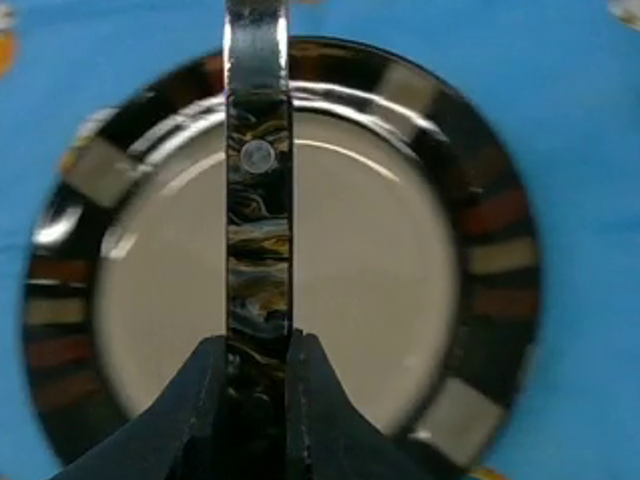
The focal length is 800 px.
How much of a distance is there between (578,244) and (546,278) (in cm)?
1.8

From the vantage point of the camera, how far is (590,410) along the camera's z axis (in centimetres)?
29.5

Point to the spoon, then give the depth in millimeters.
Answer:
(253, 69), 146 millimeters

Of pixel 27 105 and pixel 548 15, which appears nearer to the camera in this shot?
pixel 548 15

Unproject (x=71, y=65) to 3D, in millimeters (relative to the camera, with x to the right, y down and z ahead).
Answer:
(-129, -90, 406)

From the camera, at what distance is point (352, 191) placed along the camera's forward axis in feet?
1.110

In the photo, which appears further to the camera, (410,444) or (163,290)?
(163,290)

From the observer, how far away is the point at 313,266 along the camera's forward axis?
33.3cm

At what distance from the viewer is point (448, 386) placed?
0.296 m

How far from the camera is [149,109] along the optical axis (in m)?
0.365

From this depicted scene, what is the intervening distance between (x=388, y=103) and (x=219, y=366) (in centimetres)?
22.6

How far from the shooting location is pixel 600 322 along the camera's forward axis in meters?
0.304

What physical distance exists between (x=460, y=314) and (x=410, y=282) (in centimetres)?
2.5

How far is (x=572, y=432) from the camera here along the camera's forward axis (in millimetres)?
294

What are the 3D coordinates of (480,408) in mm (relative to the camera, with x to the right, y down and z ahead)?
(57, 61, 286)

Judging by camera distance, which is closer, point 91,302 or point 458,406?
point 458,406

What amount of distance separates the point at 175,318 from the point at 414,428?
114 millimetres

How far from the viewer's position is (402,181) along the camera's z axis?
13.09 inches
